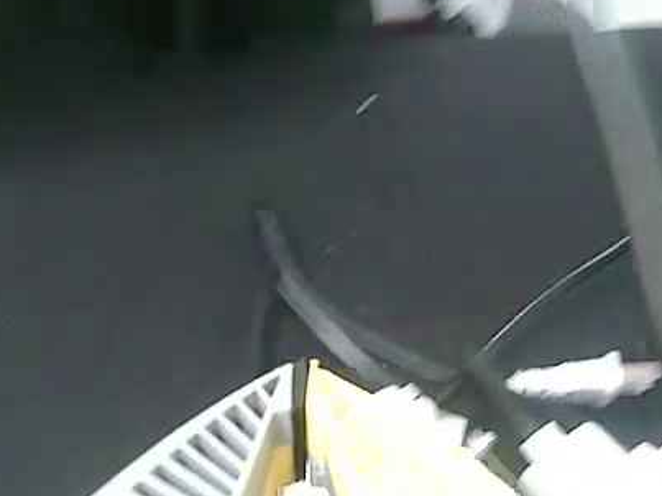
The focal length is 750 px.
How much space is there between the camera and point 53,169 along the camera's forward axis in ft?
1.253

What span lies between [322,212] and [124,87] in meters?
0.155

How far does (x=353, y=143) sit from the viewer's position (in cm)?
40.8

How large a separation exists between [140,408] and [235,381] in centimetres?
3.7

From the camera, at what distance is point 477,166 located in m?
0.398

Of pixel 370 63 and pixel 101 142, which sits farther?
pixel 370 63

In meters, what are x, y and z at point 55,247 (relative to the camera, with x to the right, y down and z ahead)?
(-0.126, 0.000, 0.343)

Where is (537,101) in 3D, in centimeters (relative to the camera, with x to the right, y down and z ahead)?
(12.3, -8.7, 44.5)

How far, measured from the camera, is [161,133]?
0.407m

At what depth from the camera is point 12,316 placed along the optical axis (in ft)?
1.029

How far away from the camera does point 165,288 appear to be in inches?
12.89

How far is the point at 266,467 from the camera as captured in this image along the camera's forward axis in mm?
107

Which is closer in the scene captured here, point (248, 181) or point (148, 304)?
point (148, 304)

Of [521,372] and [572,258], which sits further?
[572,258]

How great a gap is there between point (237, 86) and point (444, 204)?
0.493ft

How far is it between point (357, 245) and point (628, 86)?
22.5cm

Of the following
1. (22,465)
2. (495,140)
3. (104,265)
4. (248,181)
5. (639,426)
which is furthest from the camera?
(495,140)

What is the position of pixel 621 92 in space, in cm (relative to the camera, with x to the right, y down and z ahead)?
(17.7, -9.4, 45.5)

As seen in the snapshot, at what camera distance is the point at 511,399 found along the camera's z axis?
29.4cm

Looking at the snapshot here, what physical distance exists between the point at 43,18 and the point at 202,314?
0.713ft

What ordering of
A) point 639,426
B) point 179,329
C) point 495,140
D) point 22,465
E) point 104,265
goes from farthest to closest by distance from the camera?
point 495,140, point 104,265, point 179,329, point 639,426, point 22,465

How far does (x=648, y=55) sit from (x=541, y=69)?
7.8cm

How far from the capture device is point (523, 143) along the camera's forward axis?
1.360ft
